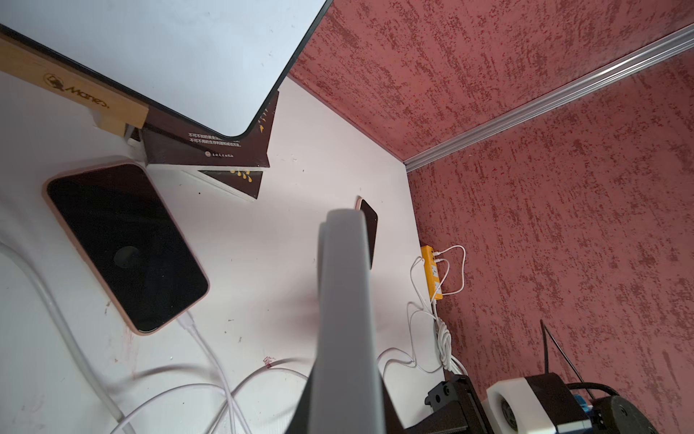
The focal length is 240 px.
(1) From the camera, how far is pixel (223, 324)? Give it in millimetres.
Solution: 281 millimetres
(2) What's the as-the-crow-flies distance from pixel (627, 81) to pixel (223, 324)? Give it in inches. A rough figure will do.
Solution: 39 inches
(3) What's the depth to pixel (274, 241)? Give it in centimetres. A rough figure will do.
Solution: 37 centimetres
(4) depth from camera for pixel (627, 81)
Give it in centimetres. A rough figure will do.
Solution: 60 centimetres
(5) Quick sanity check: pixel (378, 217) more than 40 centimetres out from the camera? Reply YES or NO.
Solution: YES
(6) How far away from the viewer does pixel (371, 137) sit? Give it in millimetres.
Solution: 758 millimetres
